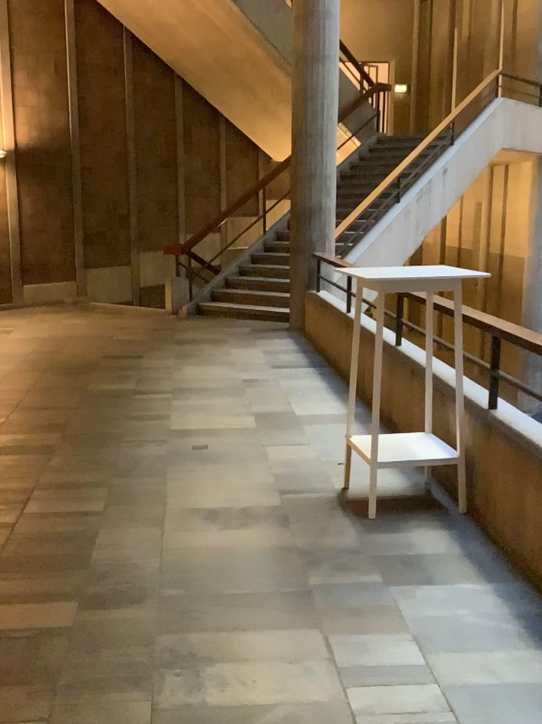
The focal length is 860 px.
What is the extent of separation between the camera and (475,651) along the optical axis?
2.95 meters

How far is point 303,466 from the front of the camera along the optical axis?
4.88 meters

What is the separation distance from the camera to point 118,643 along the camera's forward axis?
297 cm

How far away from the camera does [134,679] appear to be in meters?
2.75

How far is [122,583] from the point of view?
3426 millimetres

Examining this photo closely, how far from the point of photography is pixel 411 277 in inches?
159

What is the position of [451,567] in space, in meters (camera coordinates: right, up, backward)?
(0.76, -0.86, -3.63)

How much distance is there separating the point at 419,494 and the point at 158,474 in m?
1.41

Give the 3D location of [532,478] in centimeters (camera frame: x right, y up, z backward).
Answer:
(107, -48, -353)

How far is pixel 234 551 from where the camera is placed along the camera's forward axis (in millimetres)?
3753

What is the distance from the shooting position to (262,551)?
3760 mm

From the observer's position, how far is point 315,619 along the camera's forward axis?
316cm

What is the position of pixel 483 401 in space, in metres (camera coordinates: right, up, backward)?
(1.04, -0.20, -4.20)
